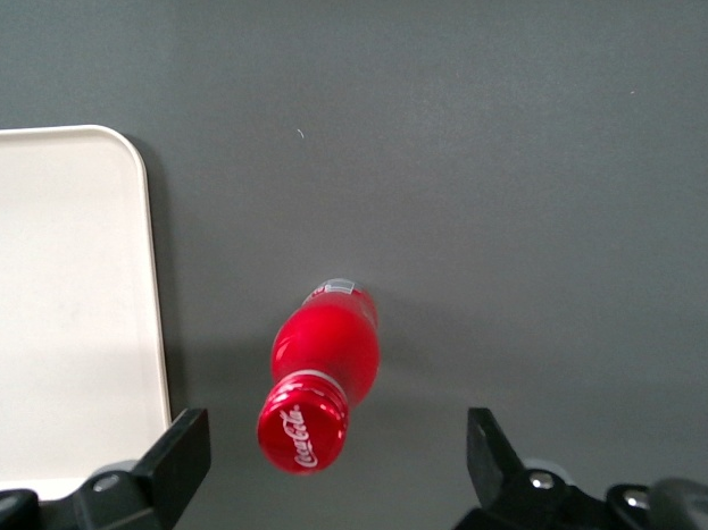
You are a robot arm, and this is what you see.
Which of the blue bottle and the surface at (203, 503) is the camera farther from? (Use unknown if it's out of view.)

unknown

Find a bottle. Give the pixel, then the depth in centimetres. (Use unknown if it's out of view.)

(323, 369), 15.8 cm

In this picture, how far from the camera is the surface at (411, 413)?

32.3 cm

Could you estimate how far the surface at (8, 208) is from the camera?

31.5 cm

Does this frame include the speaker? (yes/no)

no

